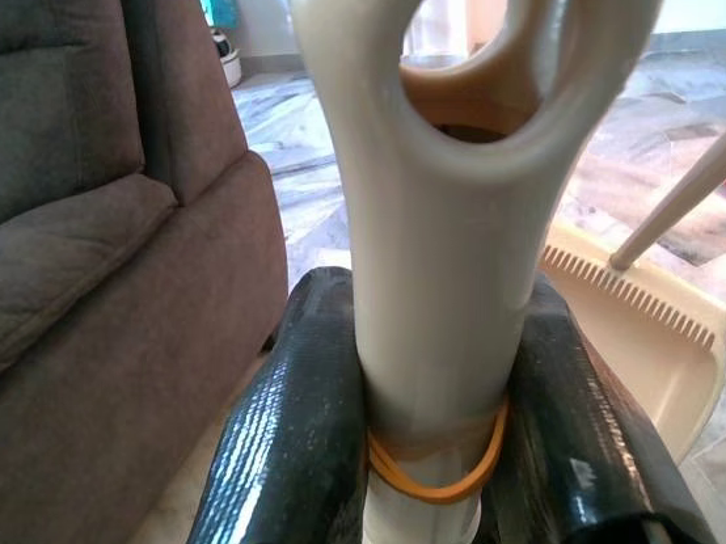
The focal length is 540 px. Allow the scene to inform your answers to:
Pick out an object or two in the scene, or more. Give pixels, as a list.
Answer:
- cream broom handle (450, 244)
- dustpan (640, 325)

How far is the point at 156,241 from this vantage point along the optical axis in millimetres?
777

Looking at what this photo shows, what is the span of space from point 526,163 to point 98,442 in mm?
758

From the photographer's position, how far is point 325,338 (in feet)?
0.219

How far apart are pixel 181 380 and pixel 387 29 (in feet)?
2.740

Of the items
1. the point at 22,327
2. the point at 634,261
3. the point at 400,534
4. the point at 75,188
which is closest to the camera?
the point at 400,534

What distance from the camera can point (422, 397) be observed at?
0.065 meters

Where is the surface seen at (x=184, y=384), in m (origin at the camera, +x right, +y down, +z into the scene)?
(-0.273, 0.172, 0.829)

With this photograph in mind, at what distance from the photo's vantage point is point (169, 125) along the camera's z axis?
799 millimetres

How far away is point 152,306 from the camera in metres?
0.759

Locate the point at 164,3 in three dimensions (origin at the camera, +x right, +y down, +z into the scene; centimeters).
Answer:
(-28.3, -38.4, 75.6)

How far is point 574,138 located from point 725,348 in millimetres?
444

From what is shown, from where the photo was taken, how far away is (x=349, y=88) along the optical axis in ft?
0.217

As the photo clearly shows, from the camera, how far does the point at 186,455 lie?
0.891 metres

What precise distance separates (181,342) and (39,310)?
229 millimetres

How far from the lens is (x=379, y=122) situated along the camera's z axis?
6.7 cm

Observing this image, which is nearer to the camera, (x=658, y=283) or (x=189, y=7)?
(x=658, y=283)

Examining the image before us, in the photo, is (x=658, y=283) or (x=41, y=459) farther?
(x=41, y=459)
